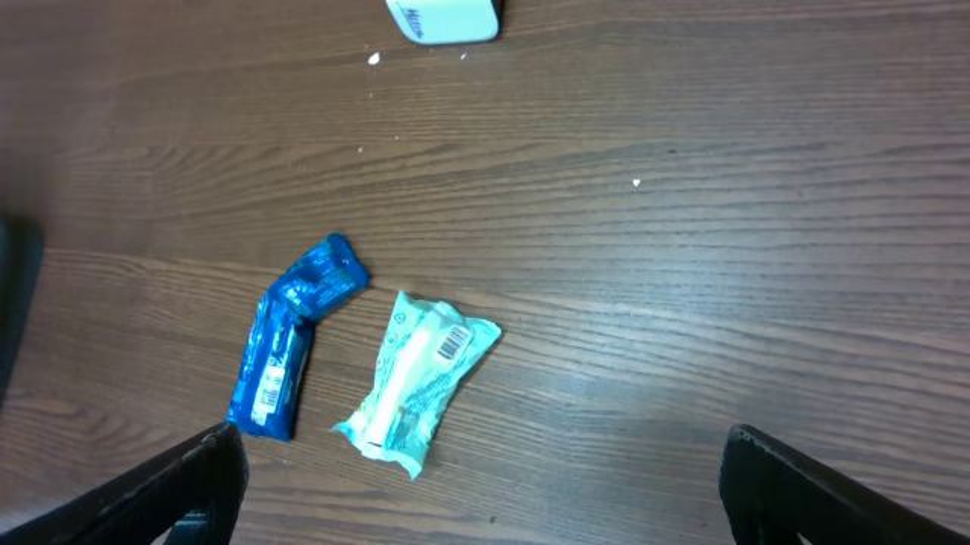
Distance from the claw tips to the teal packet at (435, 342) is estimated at 255 millimeters.
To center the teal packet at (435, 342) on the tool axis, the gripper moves 33 millimeters to the left and 120 millimeters down.
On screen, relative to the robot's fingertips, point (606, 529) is lower.
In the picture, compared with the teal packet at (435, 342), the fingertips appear lower.
